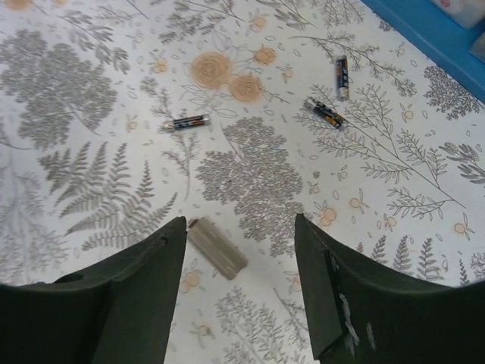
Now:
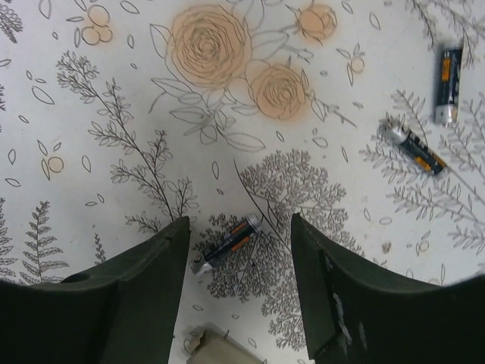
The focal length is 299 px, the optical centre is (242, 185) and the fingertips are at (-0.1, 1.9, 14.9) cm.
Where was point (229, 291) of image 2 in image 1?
[215, 196]
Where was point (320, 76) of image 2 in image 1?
[268, 80]
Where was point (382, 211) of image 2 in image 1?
[311, 151]
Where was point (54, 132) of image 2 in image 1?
[134, 110]
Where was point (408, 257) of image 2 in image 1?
[332, 182]
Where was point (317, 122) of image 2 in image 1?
[266, 102]
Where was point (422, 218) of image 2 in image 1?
[339, 156]
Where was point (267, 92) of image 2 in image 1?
[239, 89]
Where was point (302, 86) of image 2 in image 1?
[258, 85]
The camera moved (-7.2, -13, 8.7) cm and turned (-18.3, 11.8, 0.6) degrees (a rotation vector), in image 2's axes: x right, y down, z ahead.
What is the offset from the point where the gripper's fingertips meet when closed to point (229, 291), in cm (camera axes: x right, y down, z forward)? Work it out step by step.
Match in image 1: (215, 196)
Lens distortion: small
Corrected for the turn = (215, 196) rotated by (18.3, -11.8, -0.6) degrees = (147, 97)
Parallax in y = 97 - 291 = -194 px
Pixels from centre = 97 - 185 = -88 px
Depth = (focal length · move down - pixels from centre · move ahead) / parallax = (299 · (-13) - (-88) · 8.7) / (-194) = (-3887 - (-765.6)) / (-194) = -3121.4 / (-194) = 16.1 cm
Right of the camera = (x - centre x) · depth / focal length = (229 - 242) · 16.1 / 299 = -0.7 cm
Down from the camera = (y - centre y) · depth / focal length = (291 - 185) · 16.1 / 299 = 5.7 cm
Offset = (right, down, depth) - fingertips = (-0.7, 5.7, 16.1) - (-0.1, 1.9, 14.9) = (-0.6, 3.8, 1.2) cm
Would the fingertips close on that exact spot? no
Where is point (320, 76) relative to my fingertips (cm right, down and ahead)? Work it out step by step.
Match in image 1: (268, 80)
Lens distortion: small
Corrected for the turn = (268, 80) rotated by (18.3, -11.8, -0.6) degrees = (203, -47)
Parallax in y = -47 - 76 = -123 px
Pixels from centre = -47 - 185 = -232 px
Depth = (focal length · move down - pixels from centre · move ahead) / parallax = (299 · (-13) - (-232) · 8.7) / (-123) = (-3887 - (-2018.4)) / (-123) = -1868.6 / (-123) = 15.2 cm
Right of the camera = (x - centre x) · depth / focal length = (320 - 242) · 15.2 / 299 = 4.0 cm
Down from the camera = (y - centre y) · depth / focal length = (76 - 185) · 15.2 / 299 = -5.5 cm
Offset = (right, down, depth) - fingertips = (4.0, -5.5, 15.2) - (-0.1, 1.9, 14.9) = (4.1, -7.4, 0.3) cm
Would the fingertips close on that exact spot? no
